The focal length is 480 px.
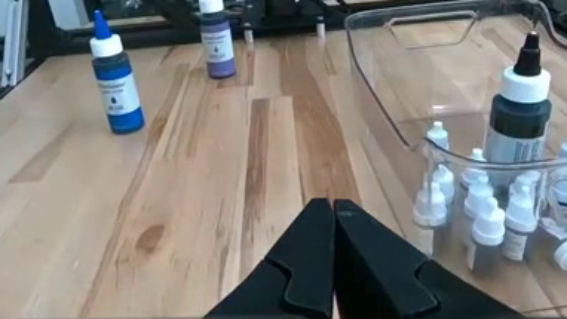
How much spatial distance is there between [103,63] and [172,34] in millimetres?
309

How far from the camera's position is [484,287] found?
283mm

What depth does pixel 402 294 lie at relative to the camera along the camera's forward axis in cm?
6.5

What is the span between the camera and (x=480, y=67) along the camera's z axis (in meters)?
0.551

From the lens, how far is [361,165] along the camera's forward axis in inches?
15.79

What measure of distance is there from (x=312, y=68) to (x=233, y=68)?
98 mm

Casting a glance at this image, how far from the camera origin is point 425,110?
47.3 cm

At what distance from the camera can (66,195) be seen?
0.403 meters

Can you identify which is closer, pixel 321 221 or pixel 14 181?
pixel 321 221

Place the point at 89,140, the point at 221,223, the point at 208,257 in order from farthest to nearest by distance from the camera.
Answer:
the point at 89,140, the point at 221,223, the point at 208,257

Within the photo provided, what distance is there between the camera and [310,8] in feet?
2.414

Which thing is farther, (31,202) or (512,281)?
(31,202)

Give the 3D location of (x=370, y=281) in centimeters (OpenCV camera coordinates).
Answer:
(1.3, 1.8, 7.2)

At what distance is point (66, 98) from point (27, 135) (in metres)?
0.091

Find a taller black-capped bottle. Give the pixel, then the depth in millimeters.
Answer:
(520,103), 288 millimeters

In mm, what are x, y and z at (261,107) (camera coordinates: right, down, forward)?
(-23, -56, 513)

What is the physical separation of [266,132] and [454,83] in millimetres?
220

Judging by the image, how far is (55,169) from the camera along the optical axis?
1.435 ft
